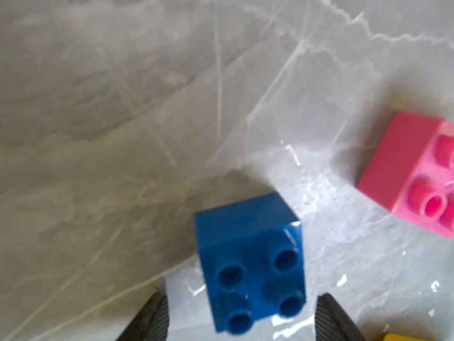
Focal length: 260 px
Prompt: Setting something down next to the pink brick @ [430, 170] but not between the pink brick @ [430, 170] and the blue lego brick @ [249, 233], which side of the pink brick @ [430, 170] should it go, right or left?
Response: right

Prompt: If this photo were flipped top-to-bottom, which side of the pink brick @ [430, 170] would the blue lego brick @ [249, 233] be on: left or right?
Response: left

